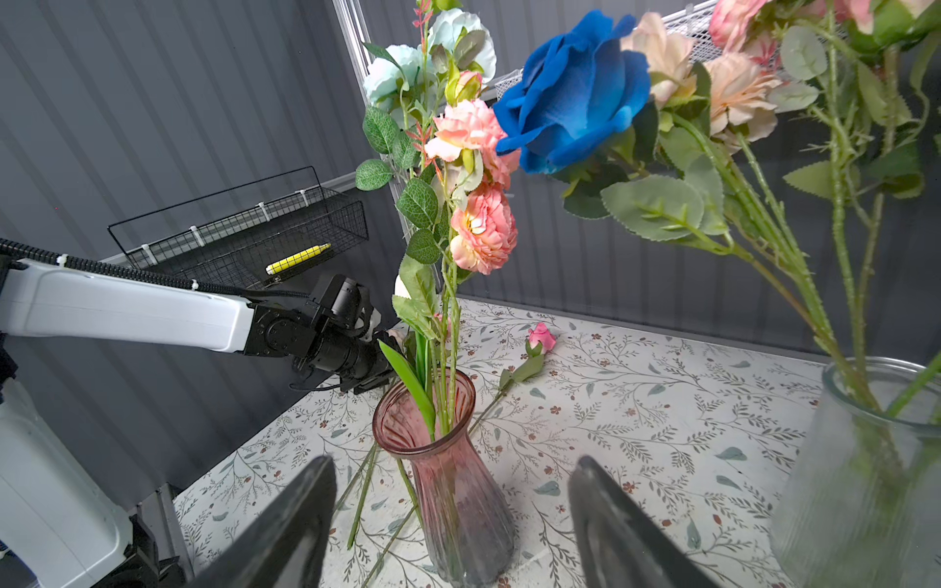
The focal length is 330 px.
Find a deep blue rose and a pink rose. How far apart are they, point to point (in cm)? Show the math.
Deep blue rose: pixel (580, 94), depth ≈ 14.2 cm
Pink rose: pixel (485, 225), depth ≈ 26.3 cm
Gap across the image ≈ 4.4 cm
Depth gap = 26.3 - 14.2 = 12.1 cm
Distance = √(gap across the image² + depth gap²) = √(4.4² + 12.1²) = 12.9 cm
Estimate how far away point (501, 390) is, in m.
0.59
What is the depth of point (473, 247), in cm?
27.5
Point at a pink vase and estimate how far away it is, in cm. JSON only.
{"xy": [465, 513], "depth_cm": 31.8}
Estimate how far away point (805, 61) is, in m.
0.24
